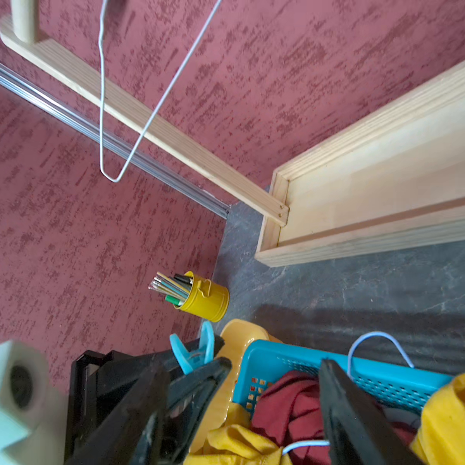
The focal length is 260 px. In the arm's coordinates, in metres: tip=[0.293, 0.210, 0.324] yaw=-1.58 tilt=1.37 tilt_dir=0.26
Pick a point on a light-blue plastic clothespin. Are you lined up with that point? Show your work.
Light-blue plastic clothespin: at (191, 360)
Going straight down, the gripper lands at: (463, 438)
Offset right in the image ≈ -0.072 m
Offset up in the image ≈ 0.028 m
Image right, in the arm's axes = (cos(yaw), sin(yaw)) = (cos(-1.58), sin(-1.58)) = (-0.009, -1.000)
Image up, in the arm's axes = (-sin(yaw), cos(yaw)) = (1.000, -0.009)
Move = offset right × image right + offset up × image up = -0.072 × (-0.009, -1.000) + 0.028 × (1.000, -0.009) = (0.029, 0.072) m
New position = tip + move = (0.293, 0.210) + (0.029, 0.072) = (0.322, 0.282) m
Distance to move = √(0.029² + 0.072²) = 0.078 m
Lined up (within 0.02 m)? 0.078 ≥ 0.02, so no
